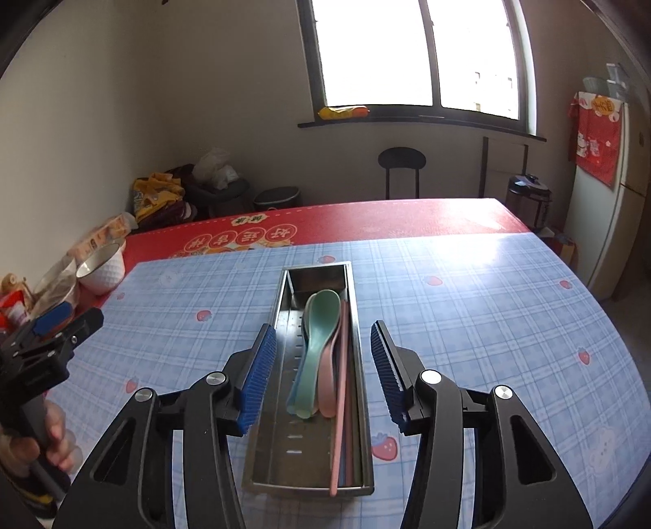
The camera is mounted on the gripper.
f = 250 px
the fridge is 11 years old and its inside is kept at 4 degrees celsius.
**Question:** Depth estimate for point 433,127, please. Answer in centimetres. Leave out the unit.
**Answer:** 108.5

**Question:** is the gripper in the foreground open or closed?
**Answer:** it's open

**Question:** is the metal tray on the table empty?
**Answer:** no, there are utensils in it.

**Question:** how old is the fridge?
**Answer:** the fridge is 11 years old.

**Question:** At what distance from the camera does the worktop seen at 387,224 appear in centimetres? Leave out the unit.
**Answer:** 52.0

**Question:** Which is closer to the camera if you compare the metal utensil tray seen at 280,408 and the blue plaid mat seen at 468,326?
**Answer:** metal utensil tray

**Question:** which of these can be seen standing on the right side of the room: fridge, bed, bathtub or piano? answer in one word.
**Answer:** fridge

